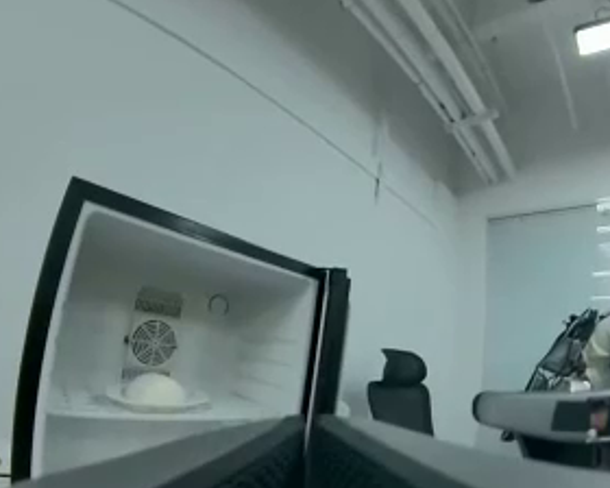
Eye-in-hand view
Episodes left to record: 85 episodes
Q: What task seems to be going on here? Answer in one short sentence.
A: The robot seems to be putting food into or taking it out of an open fridge.
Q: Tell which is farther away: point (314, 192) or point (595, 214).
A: point (595, 214)
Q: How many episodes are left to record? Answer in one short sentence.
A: There are 85 episodes left to record.
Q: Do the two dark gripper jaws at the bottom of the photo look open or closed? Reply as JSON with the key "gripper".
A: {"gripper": "closed"}
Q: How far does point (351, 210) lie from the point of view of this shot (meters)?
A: 1.75 m
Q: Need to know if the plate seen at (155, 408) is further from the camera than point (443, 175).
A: no
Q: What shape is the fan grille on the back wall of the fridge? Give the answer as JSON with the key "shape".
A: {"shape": "round"}
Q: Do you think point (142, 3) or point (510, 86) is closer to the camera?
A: point (142, 3)
